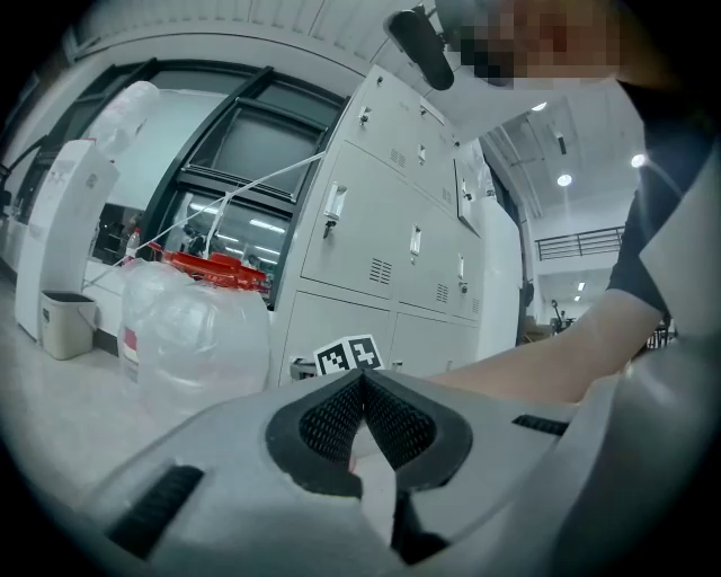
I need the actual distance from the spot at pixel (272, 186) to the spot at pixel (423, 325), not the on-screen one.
Around 122.2 centimeters.
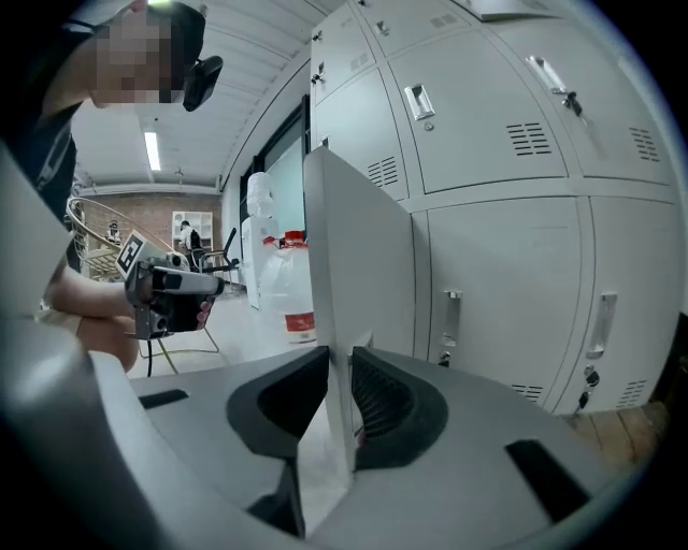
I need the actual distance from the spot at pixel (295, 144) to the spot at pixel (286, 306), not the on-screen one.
Around 231.2 centimeters.
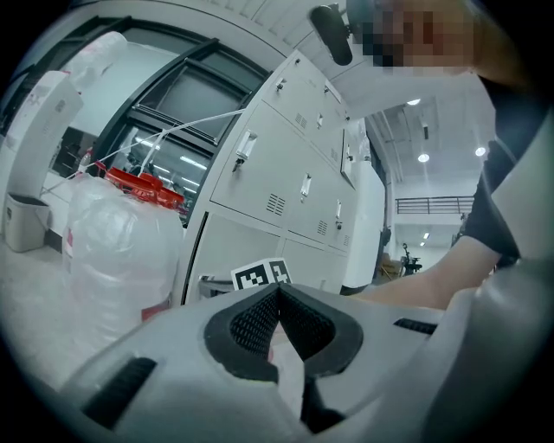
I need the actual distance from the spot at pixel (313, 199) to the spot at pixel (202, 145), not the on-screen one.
Around 98.3 centimeters.
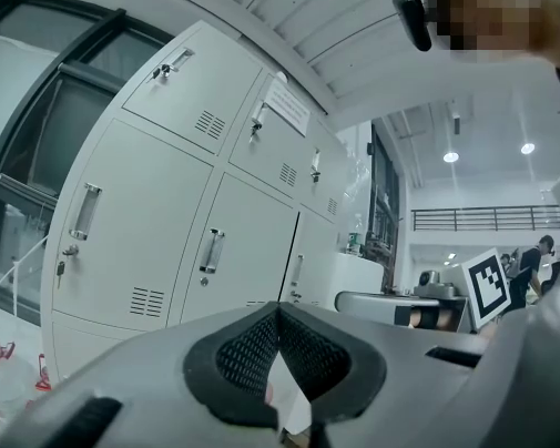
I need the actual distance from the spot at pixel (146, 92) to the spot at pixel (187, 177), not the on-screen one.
Around 24.4 centimeters.
